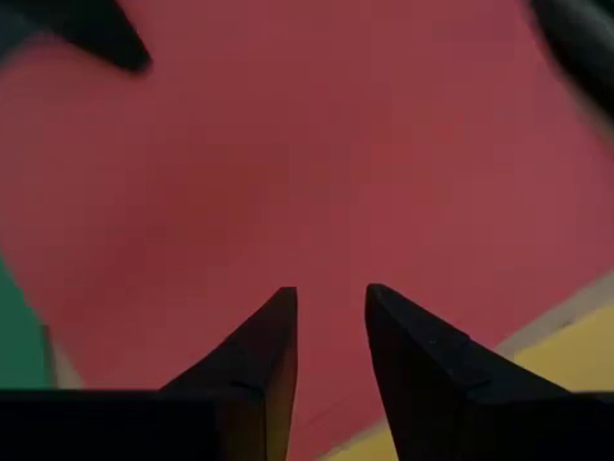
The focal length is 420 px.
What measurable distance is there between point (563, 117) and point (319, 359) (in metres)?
0.201

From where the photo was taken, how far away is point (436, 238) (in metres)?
0.226

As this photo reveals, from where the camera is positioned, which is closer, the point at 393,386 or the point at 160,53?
the point at 393,386

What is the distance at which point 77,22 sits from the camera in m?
0.184

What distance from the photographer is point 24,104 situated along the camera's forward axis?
20.5 centimetres

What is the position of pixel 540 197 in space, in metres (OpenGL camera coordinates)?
(0.128, 0.018, -0.232)

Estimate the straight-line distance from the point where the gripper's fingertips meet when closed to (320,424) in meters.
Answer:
0.112

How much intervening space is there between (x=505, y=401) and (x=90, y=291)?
222 millimetres

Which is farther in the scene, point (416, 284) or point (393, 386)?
point (416, 284)

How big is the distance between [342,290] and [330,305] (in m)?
0.010

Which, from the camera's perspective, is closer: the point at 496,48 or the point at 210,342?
the point at 210,342

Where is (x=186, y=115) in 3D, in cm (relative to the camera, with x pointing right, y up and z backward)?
(-6.4, 6.0, -21.5)

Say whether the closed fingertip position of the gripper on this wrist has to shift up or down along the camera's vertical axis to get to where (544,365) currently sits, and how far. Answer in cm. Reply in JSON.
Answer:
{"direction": "down", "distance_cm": 4.5}

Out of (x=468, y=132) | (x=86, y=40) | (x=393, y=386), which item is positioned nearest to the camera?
(x=393, y=386)

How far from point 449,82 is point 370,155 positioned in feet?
0.241

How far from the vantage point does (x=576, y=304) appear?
21.0 cm

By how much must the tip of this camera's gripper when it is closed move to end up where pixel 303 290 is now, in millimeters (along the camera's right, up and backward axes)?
(-8, -12, -109)

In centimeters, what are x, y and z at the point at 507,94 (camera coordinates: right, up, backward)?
(12.3, 8.4, -25.8)

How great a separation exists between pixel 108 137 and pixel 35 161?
0.042m

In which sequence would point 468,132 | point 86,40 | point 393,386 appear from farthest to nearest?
point 468,132, point 86,40, point 393,386

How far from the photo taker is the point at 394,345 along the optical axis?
0.083 metres

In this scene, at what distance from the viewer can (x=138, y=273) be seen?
0.734 ft

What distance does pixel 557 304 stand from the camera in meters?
0.210

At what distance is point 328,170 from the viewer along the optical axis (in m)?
0.241

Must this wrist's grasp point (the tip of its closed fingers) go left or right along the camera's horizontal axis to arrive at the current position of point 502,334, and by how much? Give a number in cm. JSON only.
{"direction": "right", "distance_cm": 9.0}

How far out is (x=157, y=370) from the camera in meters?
0.206

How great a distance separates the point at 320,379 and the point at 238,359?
0.486 ft
